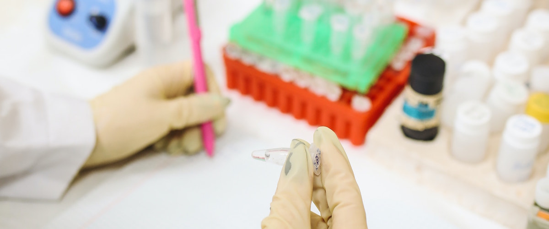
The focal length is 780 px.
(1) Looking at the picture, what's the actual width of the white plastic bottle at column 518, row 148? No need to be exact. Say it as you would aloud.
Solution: one inch
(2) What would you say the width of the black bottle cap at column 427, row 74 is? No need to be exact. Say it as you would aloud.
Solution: one inch
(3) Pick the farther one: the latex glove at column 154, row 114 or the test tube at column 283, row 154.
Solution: the latex glove
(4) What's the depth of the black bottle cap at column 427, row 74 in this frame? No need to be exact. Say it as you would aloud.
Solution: twenty-three inches
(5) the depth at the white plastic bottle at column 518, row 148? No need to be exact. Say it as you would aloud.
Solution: twenty-two inches
